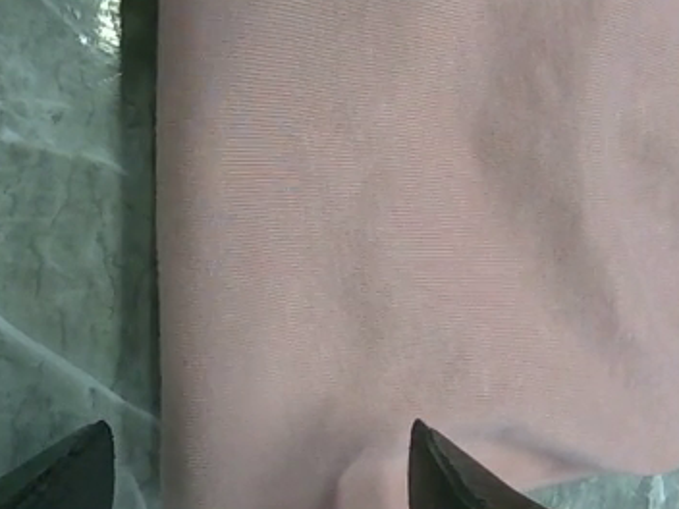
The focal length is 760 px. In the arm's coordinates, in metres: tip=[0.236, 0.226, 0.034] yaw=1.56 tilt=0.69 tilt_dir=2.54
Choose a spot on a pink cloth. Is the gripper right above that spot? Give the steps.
Pink cloth: pixel (519, 160)
Going straight down, the gripper lands at: (246, 434)
Gap right in the picture: about 0.063 m
Gap up in the picture: about 0.051 m
Picture right, in the arm's axes = (cos(yaw), sin(yaw)) = (cos(1.56), sin(1.56)) = (0.011, 1.000)
Picture up, in the arm's axes = (-sin(yaw), cos(yaw)) = (-1.000, 0.011)
Move = gap right * picture right + gap up * picture up = 0.063 * (0.011, 1.000) + 0.051 * (-1.000, 0.011) = (-0.050, 0.064) m
Target = tip + move = (0.236, 0.226) + (-0.050, 0.064) = (0.186, 0.290) m
Length of the move = sqrt((-0.050)^2 + 0.064^2) = 0.081 m
Lined up (within 0.02 m)? 0.081 >= 0.02, so no
